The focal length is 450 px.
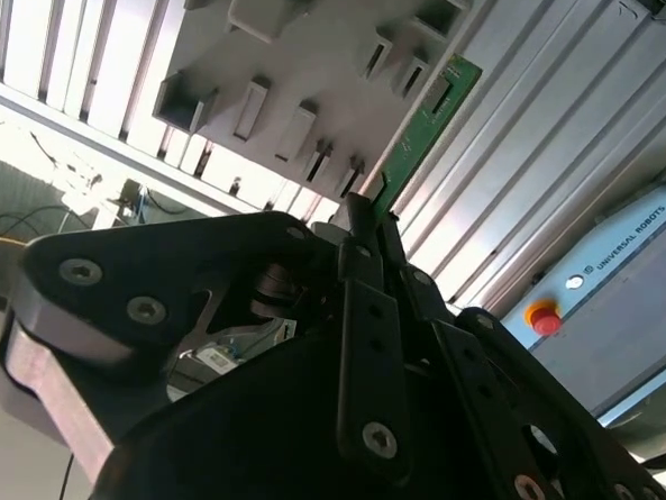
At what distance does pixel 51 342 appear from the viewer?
7.2cm

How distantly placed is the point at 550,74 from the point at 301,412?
15.93 inches

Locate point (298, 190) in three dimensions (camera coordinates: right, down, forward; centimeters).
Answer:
(-3.5, -6.1, 45.5)

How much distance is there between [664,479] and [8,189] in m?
2.944

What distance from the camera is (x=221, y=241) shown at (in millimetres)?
101

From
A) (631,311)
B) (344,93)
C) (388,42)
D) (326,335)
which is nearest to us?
(326,335)

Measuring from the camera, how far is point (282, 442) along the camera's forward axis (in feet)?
0.219

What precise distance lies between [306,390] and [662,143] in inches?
18.38

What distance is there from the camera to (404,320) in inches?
4.54

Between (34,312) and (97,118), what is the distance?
0.422 meters

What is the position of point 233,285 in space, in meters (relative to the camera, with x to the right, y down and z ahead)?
(-0.023, 0.008, 0.105)

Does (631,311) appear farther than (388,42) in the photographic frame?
Yes

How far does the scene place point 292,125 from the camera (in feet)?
1.322

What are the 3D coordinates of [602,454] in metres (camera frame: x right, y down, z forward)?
(0.055, 0.042, 0.089)

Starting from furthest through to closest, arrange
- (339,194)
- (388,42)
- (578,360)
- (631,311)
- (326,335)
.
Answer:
(578,360) > (631,311) > (339,194) > (388,42) > (326,335)

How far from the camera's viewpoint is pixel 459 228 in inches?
18.40

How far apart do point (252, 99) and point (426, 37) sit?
0.157 m

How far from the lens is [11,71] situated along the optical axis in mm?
407

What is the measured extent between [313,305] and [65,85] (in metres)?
0.418

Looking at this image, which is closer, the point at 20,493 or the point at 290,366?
the point at 290,366

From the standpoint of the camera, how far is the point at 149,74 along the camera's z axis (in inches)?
15.80

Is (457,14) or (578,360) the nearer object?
(457,14)

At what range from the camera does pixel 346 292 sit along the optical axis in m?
0.098
